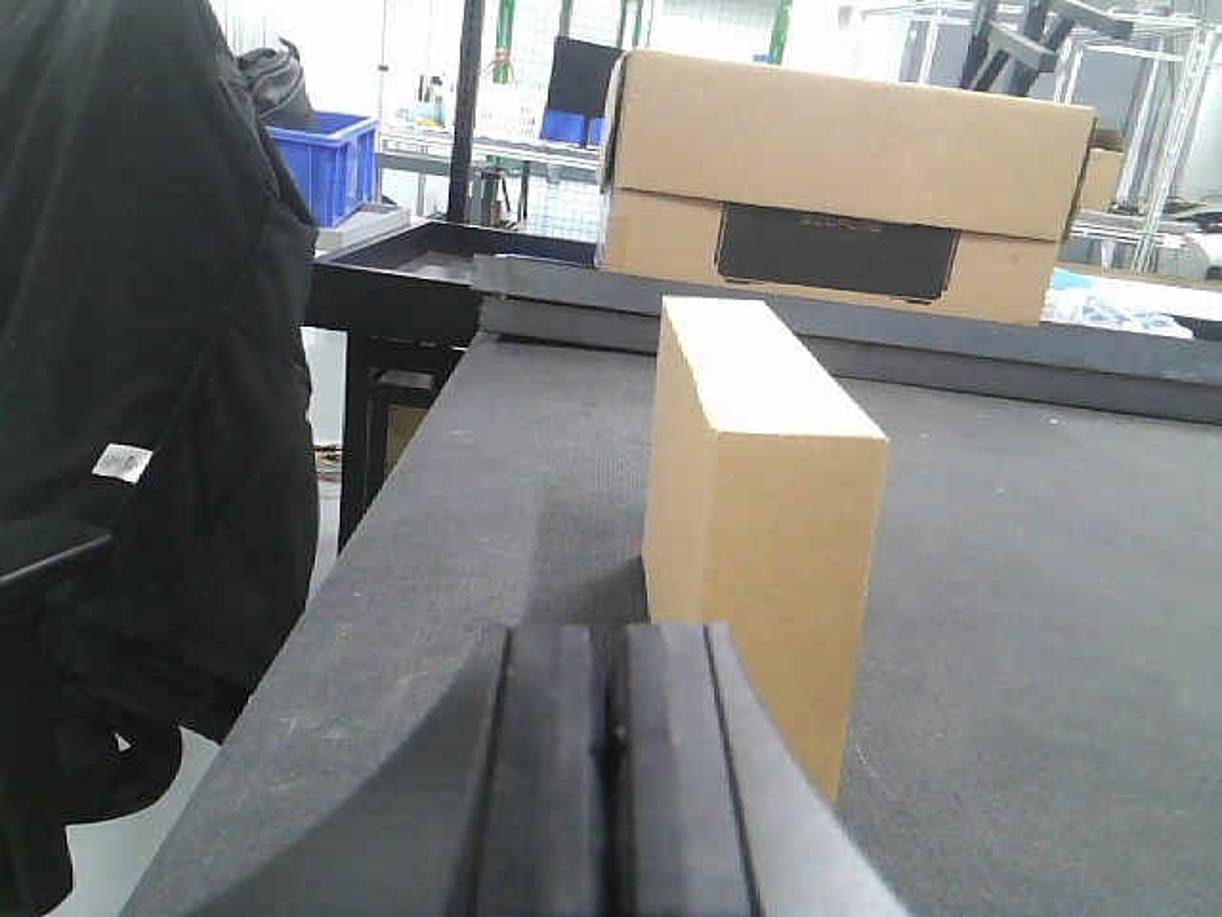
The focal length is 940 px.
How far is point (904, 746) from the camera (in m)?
0.395
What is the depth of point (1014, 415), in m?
0.924
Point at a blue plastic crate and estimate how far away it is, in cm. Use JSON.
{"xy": [329, 161], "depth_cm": 159.0}
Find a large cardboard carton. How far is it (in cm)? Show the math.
Location: (898, 195)
Edges: (603, 157), (1069, 217)
Span in pixels = sqrt((1069 - 603)^2 + (217 - 157)^2) = 470 px
Real span: about 47.7 cm
Distance from the camera = focal length * real span / span in pixels = 940 * 47.7 / 470 = 95.4 cm
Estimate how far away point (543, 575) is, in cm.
50.1
